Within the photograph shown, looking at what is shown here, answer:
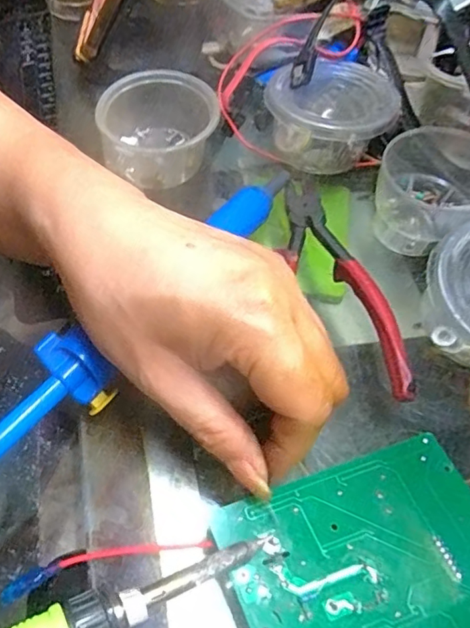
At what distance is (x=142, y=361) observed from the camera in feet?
0.647

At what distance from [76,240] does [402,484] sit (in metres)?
0.176

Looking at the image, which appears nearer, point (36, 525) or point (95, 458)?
point (95, 458)

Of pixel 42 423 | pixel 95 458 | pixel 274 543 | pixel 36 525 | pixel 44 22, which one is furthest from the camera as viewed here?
pixel 44 22

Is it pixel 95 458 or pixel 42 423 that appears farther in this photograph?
pixel 42 423

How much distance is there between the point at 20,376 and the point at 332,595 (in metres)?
0.280

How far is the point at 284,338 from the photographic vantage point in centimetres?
18.9

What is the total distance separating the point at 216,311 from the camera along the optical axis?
0.182 m

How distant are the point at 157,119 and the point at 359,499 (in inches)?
11.06

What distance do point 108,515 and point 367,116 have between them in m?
0.270

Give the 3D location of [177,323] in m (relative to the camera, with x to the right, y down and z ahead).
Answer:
(-0.024, 0.005, 0.187)

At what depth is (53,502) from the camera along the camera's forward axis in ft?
1.088

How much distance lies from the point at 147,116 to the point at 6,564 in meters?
0.325

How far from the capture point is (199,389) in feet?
0.663

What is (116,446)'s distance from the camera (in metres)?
0.245

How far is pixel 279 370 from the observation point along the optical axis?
186mm

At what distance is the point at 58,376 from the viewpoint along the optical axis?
0.757ft

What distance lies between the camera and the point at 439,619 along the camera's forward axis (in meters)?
0.209

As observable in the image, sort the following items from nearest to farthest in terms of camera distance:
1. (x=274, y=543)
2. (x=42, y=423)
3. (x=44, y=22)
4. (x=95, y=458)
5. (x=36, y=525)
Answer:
(x=274, y=543)
(x=95, y=458)
(x=36, y=525)
(x=42, y=423)
(x=44, y=22)

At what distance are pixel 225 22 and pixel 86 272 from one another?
27.8 centimetres

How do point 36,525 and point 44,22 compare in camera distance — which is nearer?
point 36,525

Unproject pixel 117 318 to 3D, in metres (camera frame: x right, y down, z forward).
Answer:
(-0.049, 0.004, 0.194)

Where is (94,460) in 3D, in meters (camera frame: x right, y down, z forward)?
(-0.073, 0.075, 0.240)
